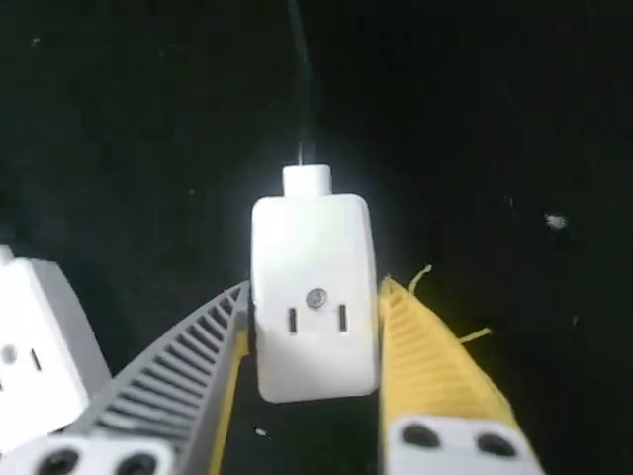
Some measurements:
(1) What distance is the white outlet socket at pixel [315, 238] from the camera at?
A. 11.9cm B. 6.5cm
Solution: A. 11.9cm
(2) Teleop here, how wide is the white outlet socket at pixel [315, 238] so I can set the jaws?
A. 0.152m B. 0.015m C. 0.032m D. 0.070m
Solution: C. 0.032m
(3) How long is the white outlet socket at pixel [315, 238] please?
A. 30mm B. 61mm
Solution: B. 61mm
